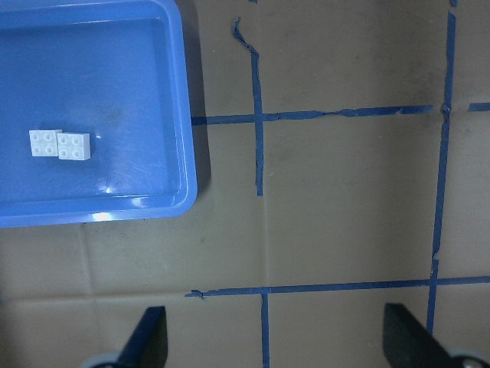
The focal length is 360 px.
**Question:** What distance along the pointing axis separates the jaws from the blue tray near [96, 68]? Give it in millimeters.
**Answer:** roughly 298 millimetres

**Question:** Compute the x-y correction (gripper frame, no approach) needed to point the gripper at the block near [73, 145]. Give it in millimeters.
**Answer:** 226 millimetres left; 74 millimetres up

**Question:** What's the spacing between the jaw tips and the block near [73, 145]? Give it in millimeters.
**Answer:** roughly 374 millimetres

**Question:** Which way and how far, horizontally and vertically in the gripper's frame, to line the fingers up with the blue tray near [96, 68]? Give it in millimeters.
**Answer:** 198 millimetres left; 168 millimetres up

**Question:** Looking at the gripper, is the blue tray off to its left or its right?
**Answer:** left

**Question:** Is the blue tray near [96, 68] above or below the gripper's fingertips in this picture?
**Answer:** above

